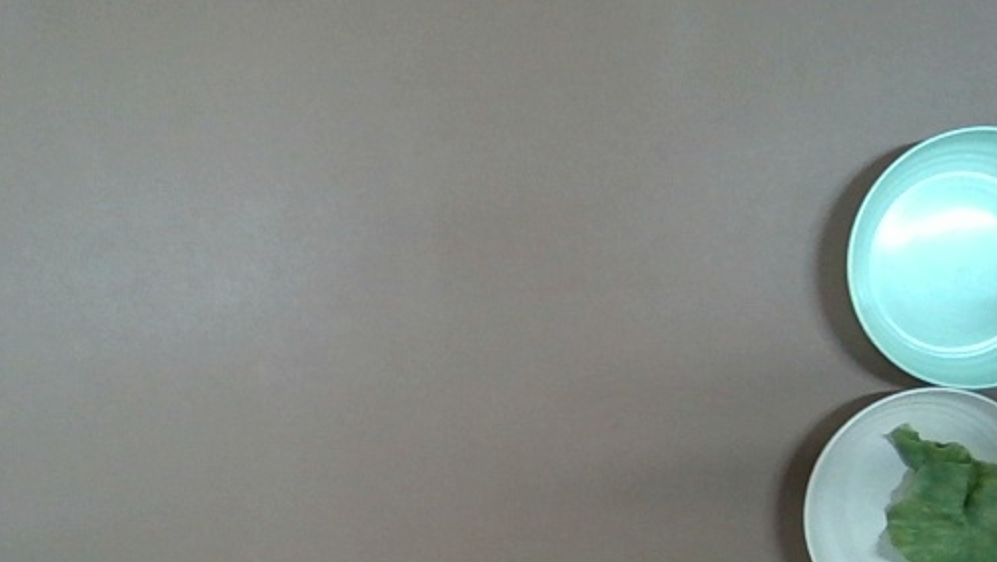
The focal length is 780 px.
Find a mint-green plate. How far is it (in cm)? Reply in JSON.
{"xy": [972, 237], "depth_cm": 59.8}
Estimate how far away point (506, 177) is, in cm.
60.3
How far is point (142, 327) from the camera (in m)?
0.61
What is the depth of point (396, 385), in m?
0.62
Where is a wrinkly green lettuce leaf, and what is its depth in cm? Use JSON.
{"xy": [960, 523], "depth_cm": 60.1}
